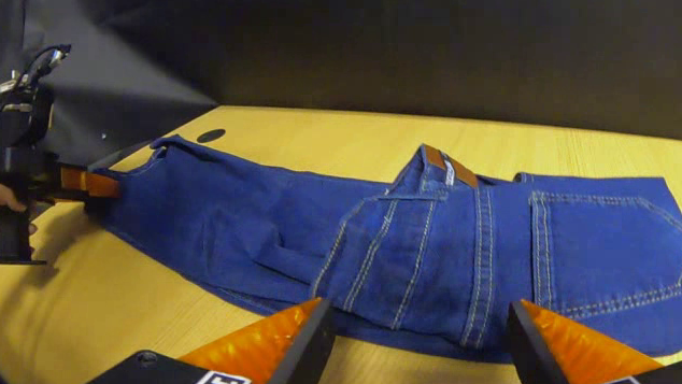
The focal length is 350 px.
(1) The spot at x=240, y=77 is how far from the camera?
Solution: 0.554 meters
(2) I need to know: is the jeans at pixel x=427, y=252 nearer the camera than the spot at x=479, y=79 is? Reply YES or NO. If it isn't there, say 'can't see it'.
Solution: YES
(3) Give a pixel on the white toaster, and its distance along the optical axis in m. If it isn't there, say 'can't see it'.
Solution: can't see it
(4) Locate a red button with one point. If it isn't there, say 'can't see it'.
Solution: can't see it
